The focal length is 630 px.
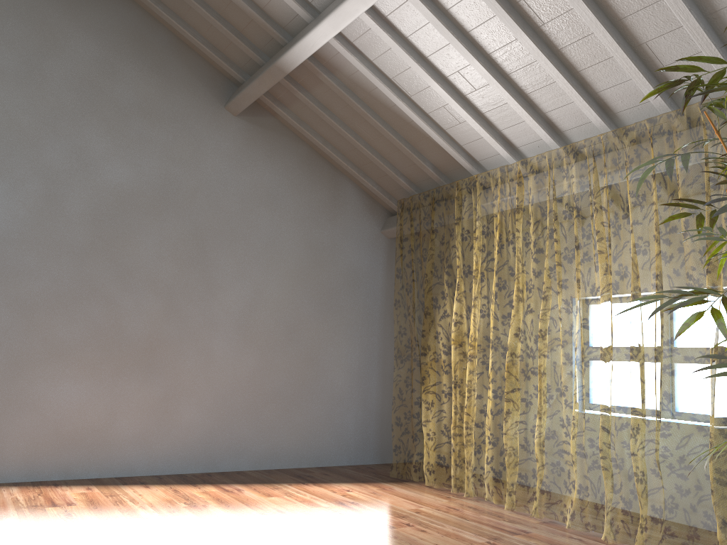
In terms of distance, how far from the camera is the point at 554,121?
177 inches

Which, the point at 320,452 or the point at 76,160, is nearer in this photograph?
the point at 76,160

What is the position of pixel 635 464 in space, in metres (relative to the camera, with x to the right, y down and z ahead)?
(6.96, 4.91, 16.10)

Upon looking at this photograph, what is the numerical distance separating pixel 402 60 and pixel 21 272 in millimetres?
3269

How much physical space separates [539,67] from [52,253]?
151 inches

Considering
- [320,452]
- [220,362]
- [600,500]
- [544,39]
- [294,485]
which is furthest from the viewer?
[600,500]

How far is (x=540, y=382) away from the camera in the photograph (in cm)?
1944

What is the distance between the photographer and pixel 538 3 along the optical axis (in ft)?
12.2

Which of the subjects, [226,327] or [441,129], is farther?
[226,327]

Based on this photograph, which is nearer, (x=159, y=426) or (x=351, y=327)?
(x=159, y=426)

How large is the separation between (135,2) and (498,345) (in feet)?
36.3

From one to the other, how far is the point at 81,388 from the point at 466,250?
11883mm

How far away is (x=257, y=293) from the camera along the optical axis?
578 cm

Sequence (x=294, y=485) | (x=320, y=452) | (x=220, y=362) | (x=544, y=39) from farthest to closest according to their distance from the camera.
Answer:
1. (x=320, y=452)
2. (x=220, y=362)
3. (x=294, y=485)
4. (x=544, y=39)

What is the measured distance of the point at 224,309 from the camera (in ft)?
18.4

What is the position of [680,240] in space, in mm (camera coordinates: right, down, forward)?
(5665, -565, 11251)

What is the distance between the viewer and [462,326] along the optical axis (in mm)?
23471

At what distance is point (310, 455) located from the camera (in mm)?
5910

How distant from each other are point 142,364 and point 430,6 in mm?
3518

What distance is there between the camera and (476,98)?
15.2ft

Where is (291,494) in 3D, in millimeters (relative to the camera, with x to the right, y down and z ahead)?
(-533, 1642, 4659)

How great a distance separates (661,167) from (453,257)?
227 inches

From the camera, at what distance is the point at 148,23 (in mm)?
5473
